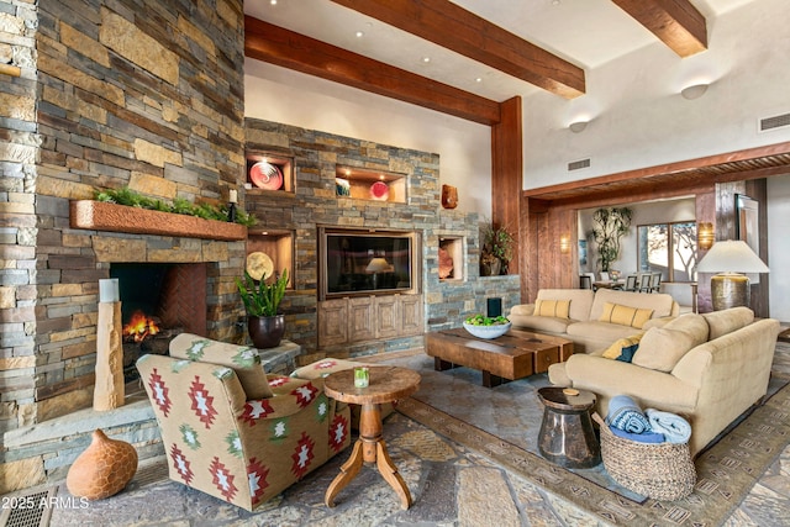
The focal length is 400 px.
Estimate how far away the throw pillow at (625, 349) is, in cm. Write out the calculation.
Edge pixels: (602, 356), (643, 334)
Physical size ≈ 35.0 cm
Size in the image = √((643 - 602)² + (356 - 334)²) = 47 px
Distance from the camera = focal length × physical size / size in the image = 400 × 35.0 / 47 = 297.9 cm
